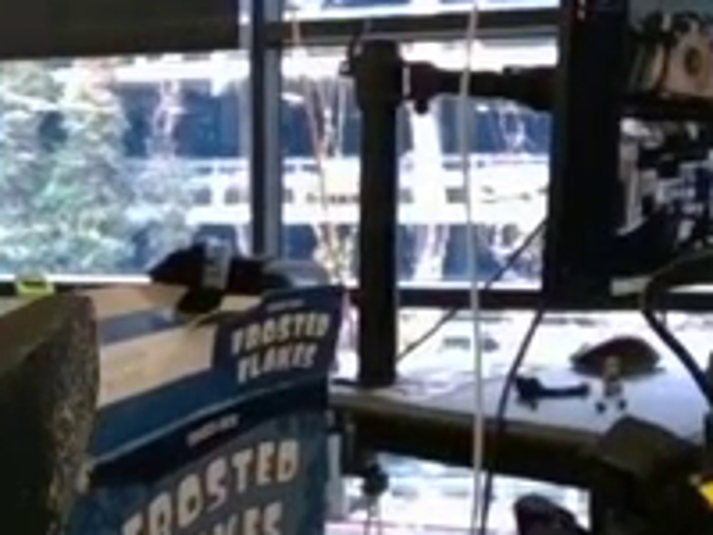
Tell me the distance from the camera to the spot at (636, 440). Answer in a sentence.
From the lens, the spot at (636, 440) is about 0.62m away.

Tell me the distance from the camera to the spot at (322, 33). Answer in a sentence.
From the lens, the spot at (322, 33) is about 3.38m away.

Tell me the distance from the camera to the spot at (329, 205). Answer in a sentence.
From the lens, the spot at (329, 205) is about 3.42m away.

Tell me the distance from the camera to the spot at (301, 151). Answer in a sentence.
From the lens, the spot at (301, 151) is about 3.43m away.

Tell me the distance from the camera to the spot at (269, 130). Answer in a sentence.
From the lens, the spot at (269, 130) is about 3.44m away.

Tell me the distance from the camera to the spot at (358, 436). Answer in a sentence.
From the lens, the spot at (358, 436) is about 1.33m away.

